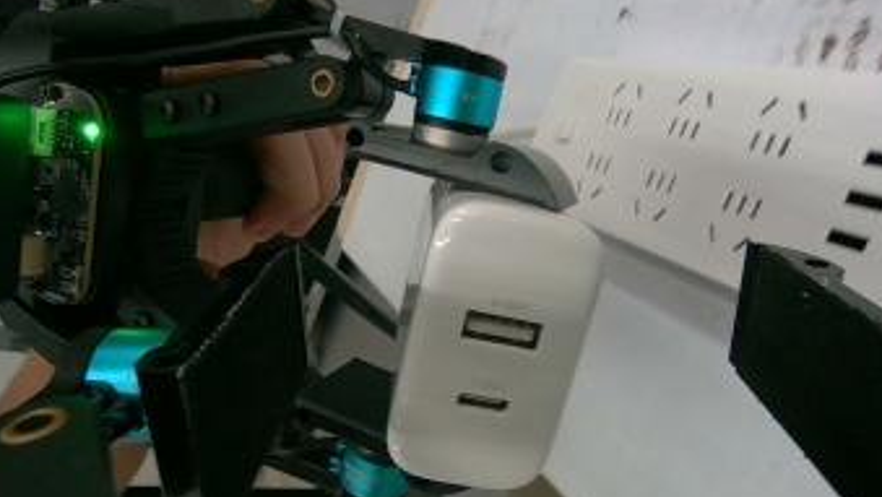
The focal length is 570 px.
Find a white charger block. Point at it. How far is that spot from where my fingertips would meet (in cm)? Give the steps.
Where the fingertips would meet: at (504, 274), depth ≈ 11.2 cm
White charger block: at (503, 282), depth ≈ 7.1 cm
Ahead = object depth − fingertip depth = 7.1 − 11.2 = -4.1 cm
Right of the fingertips ≈ -0.3 cm
Down from the fingertips ≈ -0.1 cm
Total distance = √(ahead² + right² + down²) = √((-4.1)² + (-0.3)² + (-0.1)²) = 4.1 cm
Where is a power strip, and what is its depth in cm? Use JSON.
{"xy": [839, 165], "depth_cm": 19.1}
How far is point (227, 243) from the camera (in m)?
0.166
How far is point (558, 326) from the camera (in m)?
0.072
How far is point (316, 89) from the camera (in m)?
0.089
